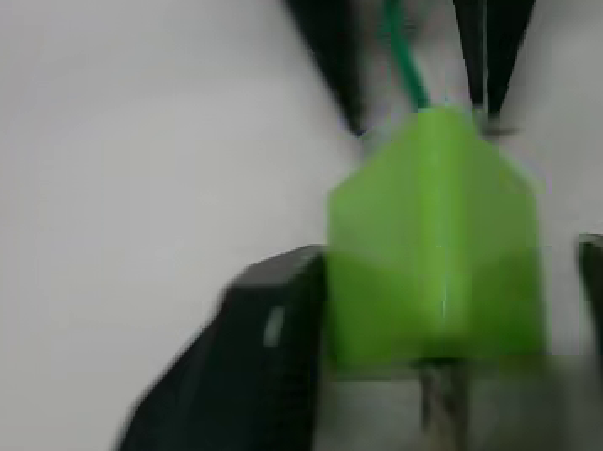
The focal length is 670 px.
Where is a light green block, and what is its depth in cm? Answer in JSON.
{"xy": [433, 249], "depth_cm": 8.1}
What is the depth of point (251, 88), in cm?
11.4
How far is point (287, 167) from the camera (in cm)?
10.8
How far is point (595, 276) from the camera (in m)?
0.098
